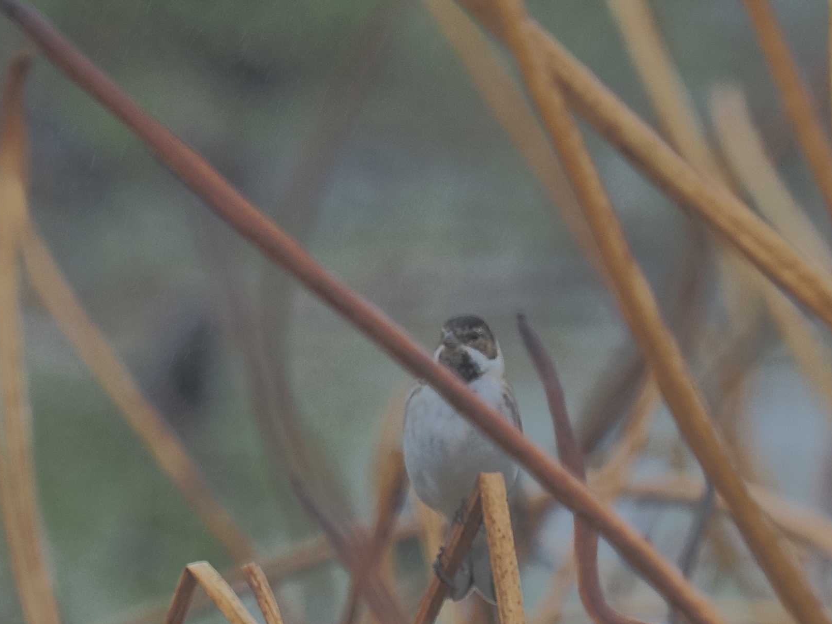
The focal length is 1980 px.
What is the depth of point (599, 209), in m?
0.472
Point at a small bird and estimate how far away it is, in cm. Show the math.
Position in the image: (460, 442)
Edges: (456, 601), (462, 315)
Size in the image = √((462 - 456)² + (601 - 315)²) = 286 px
Real size ≈ 13.0 cm
Depth = focal length × real size / size in the image = 1980 × 13.0 / 286 = 90.0 cm
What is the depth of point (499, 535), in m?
0.522
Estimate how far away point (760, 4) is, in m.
0.485
